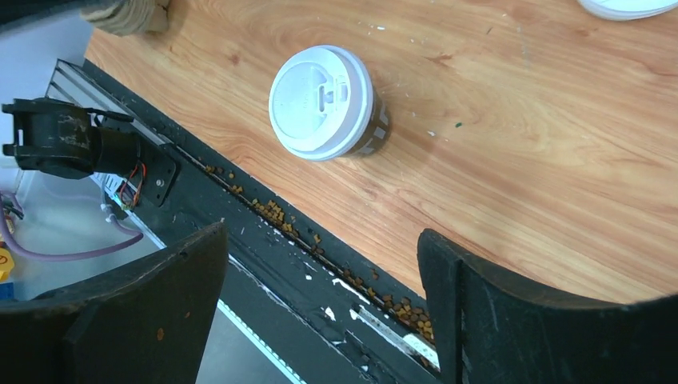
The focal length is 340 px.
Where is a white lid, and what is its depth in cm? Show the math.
Location: (321, 100)
Edge pixels: (305, 157), (334, 47)
Span in pixels = sqrt((334 - 305)^2 + (157 - 47)^2) = 114 px
Real span ≈ 8.4 cm
Depth = focal length * real span / span in pixels = 340 * 8.4 / 114 = 25.1 cm
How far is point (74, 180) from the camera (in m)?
0.587
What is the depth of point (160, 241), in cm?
48.0
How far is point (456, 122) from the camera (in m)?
0.315
